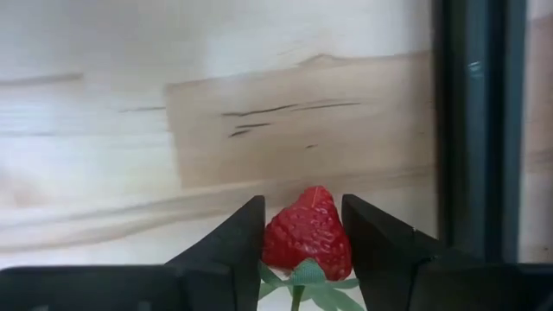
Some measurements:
| estimated depth of the red strawberry (centimeters) | 9 |
